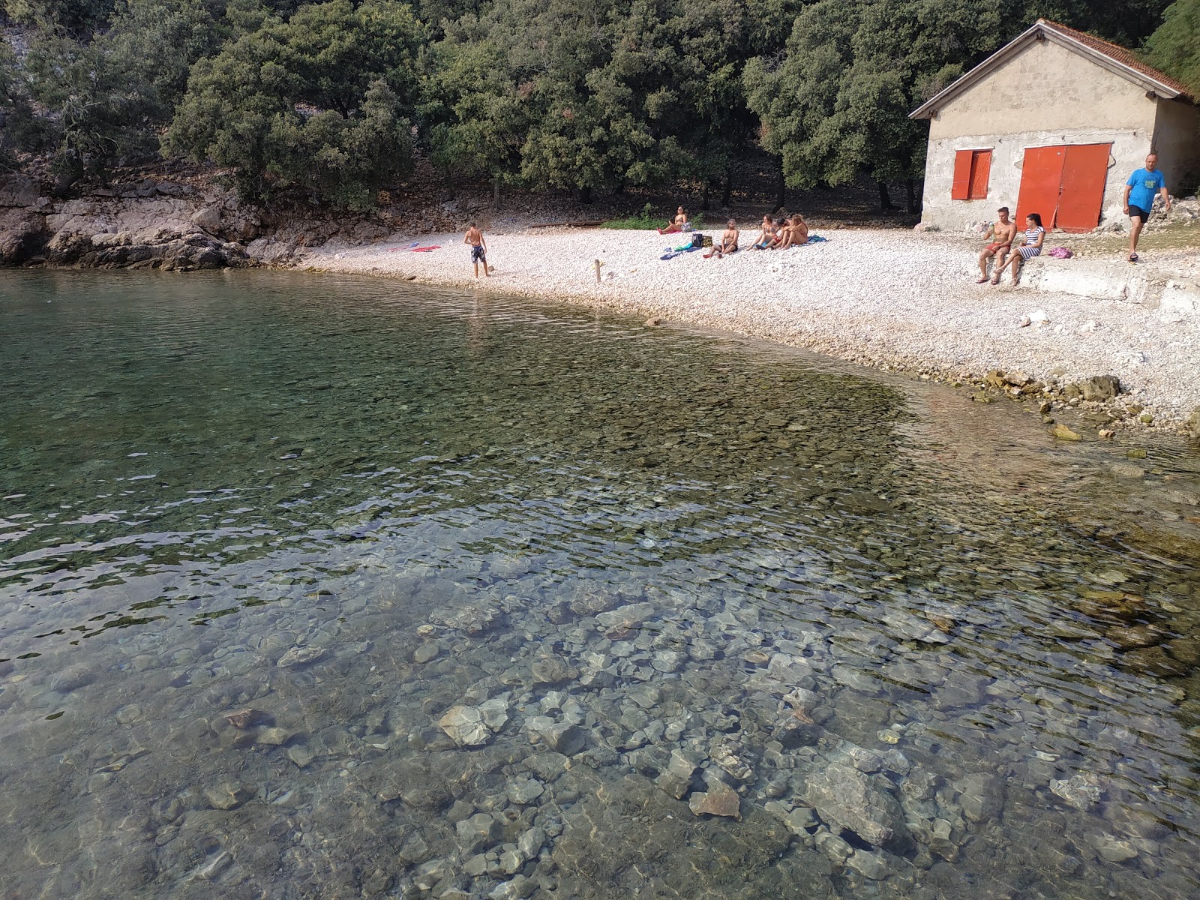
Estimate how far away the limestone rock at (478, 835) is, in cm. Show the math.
Opposite edges: (456, 832), (501, 832)
True size ≈ 26.6 cm
Size in pixels = 501 − 456 = 45 px
Focal length ≈ 760 px
Distance from the camera = focal length × true size / size in pixels = 760 × 26.6 / 45 = 449.2 cm
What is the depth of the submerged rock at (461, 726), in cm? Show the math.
Opposite edges: (439, 726), (487, 726)
True size ≈ 33.8 cm
Size in pixels = 487 − 439 = 48 px
Distance from the camera = focal length × true size / size in pixels = 760 × 33.8 / 48 = 535.2 cm
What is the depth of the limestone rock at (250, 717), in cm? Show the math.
Opposite edges: (228, 723), (266, 712)
True size ≈ 27.8 cm
Size in pixels = √((266 − 228)² + (723 − 712)²) = 40 px
Distance from the camera = focal length × true size / size in pixels = 760 × 27.8 / 40 = 528.2 cm
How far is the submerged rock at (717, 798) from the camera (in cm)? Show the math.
Opposite edges: (689, 798), (739, 798)
True size ≈ 30.8 cm
Size in pixels = 739 − 689 = 50 px
Distance from the camera = focal length × true size / size in pixels = 760 × 30.8 / 50 = 468.2 cm
